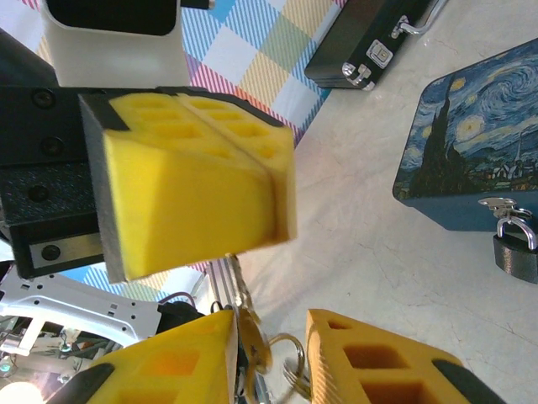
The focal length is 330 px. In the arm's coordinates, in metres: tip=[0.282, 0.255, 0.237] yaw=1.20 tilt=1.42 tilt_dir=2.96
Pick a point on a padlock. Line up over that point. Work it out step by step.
Padlock: pixel (514, 251)
Spot straight below the gripper: (270, 327)
Gap right in the image ~ 0.036 m
Gap up in the image ~ 0.109 m
Image right, in the arm's axes = (cos(yaw), sin(yaw)) = (cos(1.20), sin(1.20)) = (0.362, 0.932)
Image up, in the arm's axes = (-sin(yaw), cos(yaw)) = (-0.932, 0.362)
Move = gap right * image right + gap up * image up = 0.036 * (0.362, 0.932) + 0.109 * (-0.932, 0.362) = (-0.089, 0.073) m
Target = tip + move = (0.282, 0.255) + (-0.089, 0.073) = (0.193, 0.328) m
Length of the move = sqrt((-0.089)**2 + 0.073**2) = 0.115 m
Lined up already (within 0.02 m)? 0.115 >= 0.02, so no
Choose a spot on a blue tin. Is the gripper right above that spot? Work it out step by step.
Blue tin: pixel (471, 135)
Spot straight below the gripper: (270, 327)
Gap right in the image ~ 0.067 m
Gap up in the image ~ 0.178 m
Image right, in the arm's axes = (cos(yaw), sin(yaw)) = (cos(1.20), sin(1.20)) = (0.362, 0.932)
Image up, in the arm's axes = (-sin(yaw), cos(yaw)) = (-0.932, 0.362)
Move = gap right * image right + gap up * image up = 0.067 * (0.362, 0.932) + 0.178 * (-0.932, 0.362) = (-0.142, 0.127) m
Target = tip + move = (0.282, 0.255) + (-0.142, 0.127) = (0.140, 0.382) m
Length of the move = sqrt((-0.142)**2 + 0.127**2) = 0.191 m
Lined up (within 0.02 m)? 0.191 >= 0.02, so no
